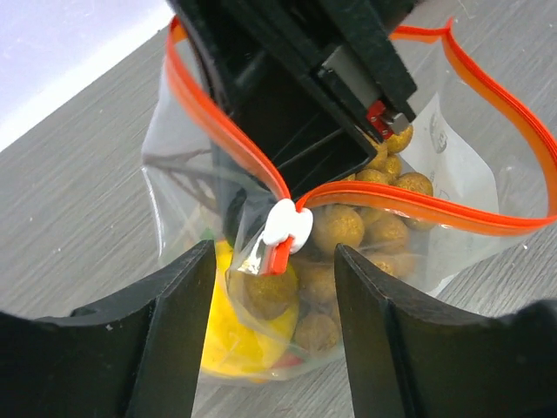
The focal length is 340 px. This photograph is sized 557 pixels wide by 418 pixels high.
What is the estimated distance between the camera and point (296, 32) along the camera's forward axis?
95 millimetres

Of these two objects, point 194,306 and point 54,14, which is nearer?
point 194,306

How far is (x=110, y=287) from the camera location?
34.4 centimetres

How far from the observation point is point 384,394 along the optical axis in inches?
3.21

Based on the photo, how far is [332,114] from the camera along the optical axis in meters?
0.12

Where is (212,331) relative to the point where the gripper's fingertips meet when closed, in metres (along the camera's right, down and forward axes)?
(-0.031, 0.044, 0.023)

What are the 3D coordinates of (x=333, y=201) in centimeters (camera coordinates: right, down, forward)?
(2.4, -0.4, 14.7)

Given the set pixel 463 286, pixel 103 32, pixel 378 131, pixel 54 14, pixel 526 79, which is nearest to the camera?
pixel 378 131

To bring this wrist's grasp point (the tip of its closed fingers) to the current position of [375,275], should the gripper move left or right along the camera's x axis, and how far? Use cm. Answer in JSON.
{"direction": "right", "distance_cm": 3.1}

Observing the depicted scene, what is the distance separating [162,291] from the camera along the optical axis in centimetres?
9.0

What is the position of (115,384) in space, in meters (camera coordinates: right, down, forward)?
(-0.030, 0.032, 0.063)

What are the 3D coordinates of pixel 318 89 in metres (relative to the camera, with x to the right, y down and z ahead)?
(0.013, -0.039, 0.110)

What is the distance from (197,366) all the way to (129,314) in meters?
0.06

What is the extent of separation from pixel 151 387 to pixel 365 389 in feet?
0.20

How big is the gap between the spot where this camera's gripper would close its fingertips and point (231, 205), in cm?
2.7

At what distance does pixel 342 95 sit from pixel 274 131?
1.19 inches

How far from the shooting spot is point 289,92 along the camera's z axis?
0.12m

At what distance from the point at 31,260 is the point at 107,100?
0.802 ft

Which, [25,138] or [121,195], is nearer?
[121,195]

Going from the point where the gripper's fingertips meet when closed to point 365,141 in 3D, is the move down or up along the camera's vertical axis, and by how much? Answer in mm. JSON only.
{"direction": "up", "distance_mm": 44}

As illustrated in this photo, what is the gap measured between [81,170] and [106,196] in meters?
0.07

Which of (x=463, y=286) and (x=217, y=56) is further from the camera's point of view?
(x=463, y=286)

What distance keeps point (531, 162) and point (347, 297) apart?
28.8 cm

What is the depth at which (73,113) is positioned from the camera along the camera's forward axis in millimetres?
495

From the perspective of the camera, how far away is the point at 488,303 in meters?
0.26

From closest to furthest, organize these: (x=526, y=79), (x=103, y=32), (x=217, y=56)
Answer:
(x=217, y=56), (x=526, y=79), (x=103, y=32)

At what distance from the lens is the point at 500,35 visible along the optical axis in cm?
38.8
